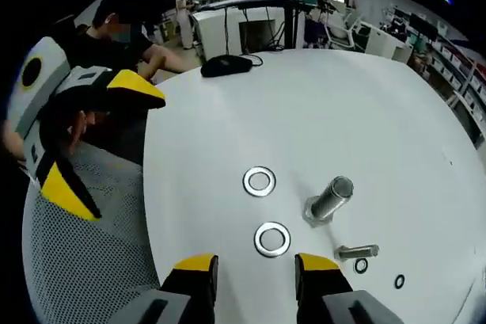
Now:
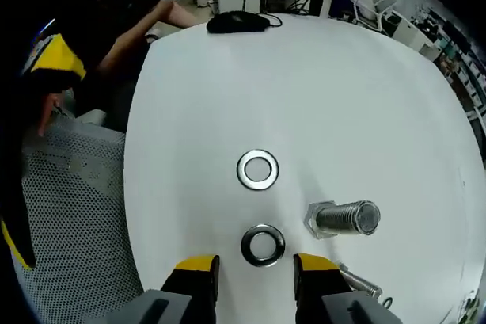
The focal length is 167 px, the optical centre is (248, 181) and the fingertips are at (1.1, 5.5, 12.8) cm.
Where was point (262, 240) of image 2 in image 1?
[270, 235]
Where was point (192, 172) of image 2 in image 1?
[207, 189]
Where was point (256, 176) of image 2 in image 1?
[259, 186]
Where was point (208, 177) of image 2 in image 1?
[220, 192]
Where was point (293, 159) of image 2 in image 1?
[287, 169]
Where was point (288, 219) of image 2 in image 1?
[289, 215]
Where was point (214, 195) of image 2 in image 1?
[227, 204]
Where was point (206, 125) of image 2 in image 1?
[214, 152]
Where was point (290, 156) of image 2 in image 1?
[284, 167]
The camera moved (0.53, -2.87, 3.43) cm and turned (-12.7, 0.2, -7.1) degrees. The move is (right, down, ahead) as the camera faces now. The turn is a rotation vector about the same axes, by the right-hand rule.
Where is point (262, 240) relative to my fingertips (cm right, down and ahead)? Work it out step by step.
Match in image 1: (270, 235)
Lens distortion: small
Without the rotation = (270, 235) rotated by (12.7, -0.2, 7.1) degrees = (264, 198)
Shift in y = 198 - 240 = -42 px
Pixels from centre = 198 - 181 = 17 px
Depth = (focal length × move down - pixels from centre × move ahead) / shift = (167 × (-2.87) - 17 × 3.43) / (-42) = (-479.29 - 58.31) / (-42) = -537.6 / (-42) = 12.8 cm
Right of the camera ≈ 1.1 cm
Down from the camera ≈ 4.8 cm
From the fingertips = (right, down, depth) - fingertips = (1.1, 4.8, 12.8) - (1.1, 5.5, 12.8) = (0.0, -0.7, 0.0) cm
Would the fingertips close on that exact spot? yes
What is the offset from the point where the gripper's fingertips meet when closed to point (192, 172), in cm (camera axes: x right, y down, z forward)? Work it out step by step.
Match in image 1: (207, 189)
Lens distortion: small
Without the rotation = (207, 189) rotated by (12.7, -0.2, 7.1) degrees = (207, 146)
Shift in y = 146 - 172 = -26 px
Pixels from centre = 146 - 181 = -35 px
Depth = (focal length × move down - pixels from centre × move ahead) / shift = (167 × (-2.87) - (-35) × 3.43) / (-26) = (-479.29 - (-120.05)) / (-26) = -359.24 / (-26) = 13.8 cm
Right of the camera ≈ -4.8 cm
Down from the camera ≈ -0.8 cm
From the fingertips = (right, down, depth) - fingertips = (-4.8, -0.8, 13.8) - (1.1, 5.5, 12.8) = (-5.9, -6.3, 1.0) cm
Would the fingertips close on that exact spot? no
